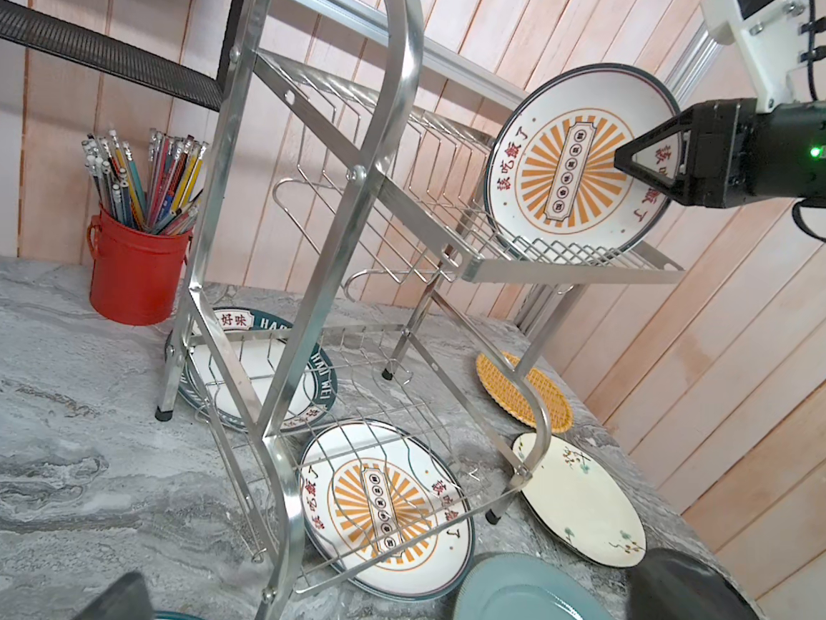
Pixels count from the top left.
Query: Determine whether the rack @ [354, 175] is within 10 cm of the end-effector fingertips.
Result: no
